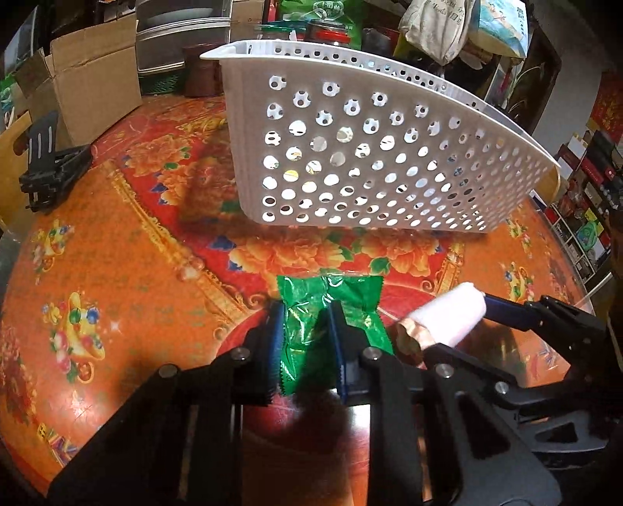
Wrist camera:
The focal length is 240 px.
further back: the surface at <258, 276> or the white perforated basket near <370, 155> = surface at <258, 276>
the white perforated basket near <370, 155> distance from the green foil packet near <311, 311> (cm) = 9
the surface at <290, 167> → the round table near <116, 272> length (cm) = 15
the green foil packet near <311, 311> depth (cm) = 12
